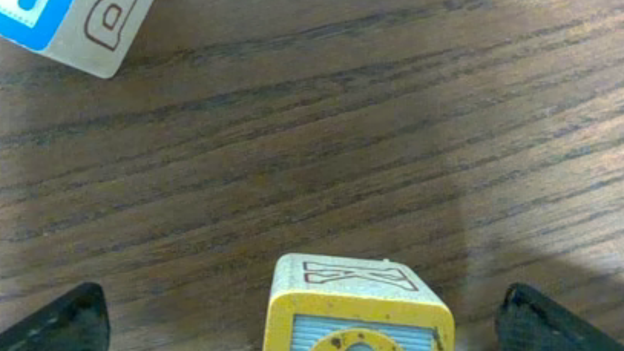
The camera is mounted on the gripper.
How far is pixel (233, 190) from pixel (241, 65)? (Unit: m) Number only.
0.029
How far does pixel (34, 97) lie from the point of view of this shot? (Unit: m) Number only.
0.110
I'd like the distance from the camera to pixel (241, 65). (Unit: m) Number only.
0.112
